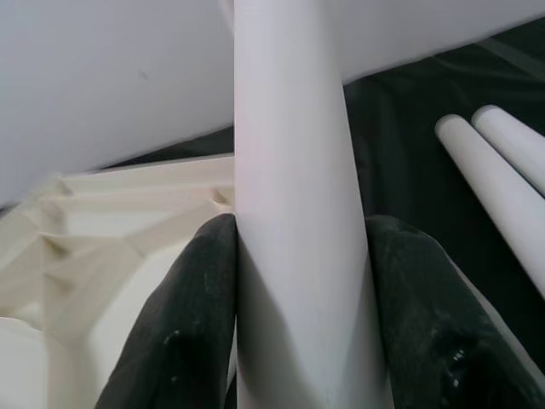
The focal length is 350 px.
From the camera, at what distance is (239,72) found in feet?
0.332

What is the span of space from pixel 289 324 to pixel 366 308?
1.7 cm

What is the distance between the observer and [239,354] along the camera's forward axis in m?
0.071

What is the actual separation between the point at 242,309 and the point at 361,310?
0.086 ft

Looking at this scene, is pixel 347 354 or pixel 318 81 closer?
pixel 347 354

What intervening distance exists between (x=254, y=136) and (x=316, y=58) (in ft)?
0.107

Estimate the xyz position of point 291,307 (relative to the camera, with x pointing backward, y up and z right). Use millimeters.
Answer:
(-73, -23, 4)

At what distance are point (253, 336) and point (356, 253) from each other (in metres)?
0.029

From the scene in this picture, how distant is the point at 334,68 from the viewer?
0.103 metres

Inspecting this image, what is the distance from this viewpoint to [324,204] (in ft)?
0.264

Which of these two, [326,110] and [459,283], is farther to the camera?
[326,110]

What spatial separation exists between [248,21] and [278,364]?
0.092 metres

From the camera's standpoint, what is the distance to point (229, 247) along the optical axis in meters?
0.077

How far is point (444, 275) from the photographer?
6.2 cm

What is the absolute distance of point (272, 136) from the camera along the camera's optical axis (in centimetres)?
8.9

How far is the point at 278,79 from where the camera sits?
3.83 inches

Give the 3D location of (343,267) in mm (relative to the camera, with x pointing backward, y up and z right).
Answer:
(-75, -15, 16)

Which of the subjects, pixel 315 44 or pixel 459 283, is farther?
pixel 315 44

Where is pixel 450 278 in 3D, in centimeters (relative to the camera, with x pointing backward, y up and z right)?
(-6.1, -1.4, 3.2)

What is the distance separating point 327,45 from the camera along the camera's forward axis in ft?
0.341

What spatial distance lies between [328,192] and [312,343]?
0.034m
